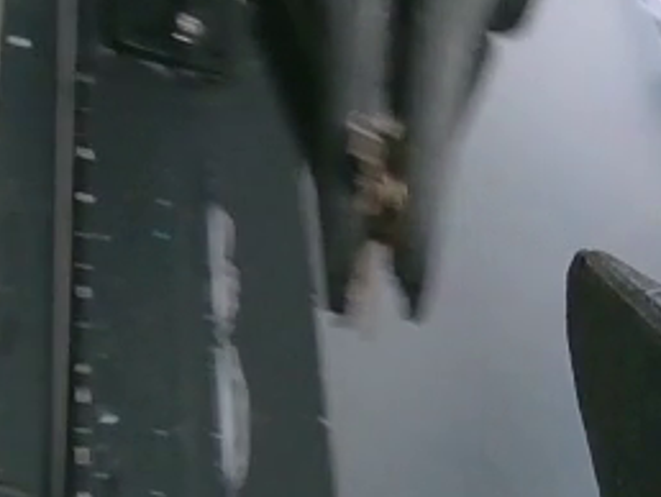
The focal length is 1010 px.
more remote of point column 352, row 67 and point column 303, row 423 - point column 303, row 423
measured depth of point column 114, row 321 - 404 mm
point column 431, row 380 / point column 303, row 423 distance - 86 mm
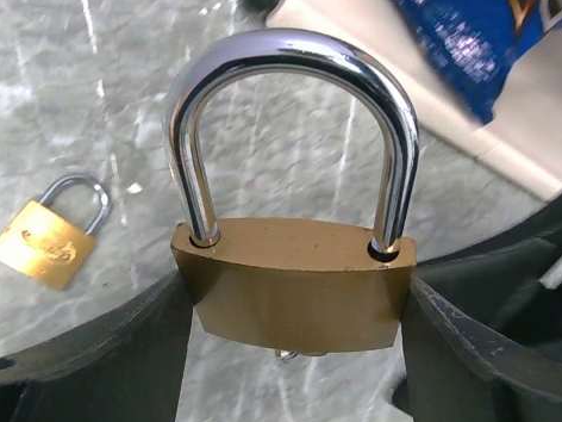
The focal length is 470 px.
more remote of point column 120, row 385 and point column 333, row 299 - point column 333, row 299
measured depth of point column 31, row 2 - 253 mm
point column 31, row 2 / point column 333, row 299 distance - 231 mm
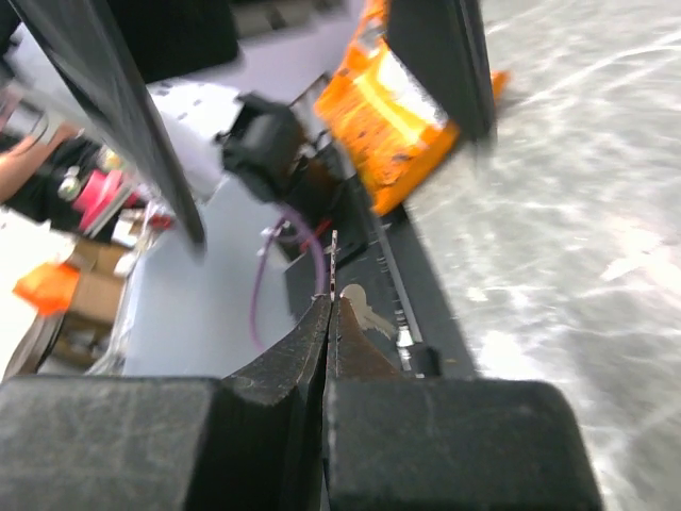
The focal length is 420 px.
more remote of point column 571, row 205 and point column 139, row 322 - point column 139, row 322
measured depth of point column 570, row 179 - 316 mm
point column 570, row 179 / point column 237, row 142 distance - 287 mm
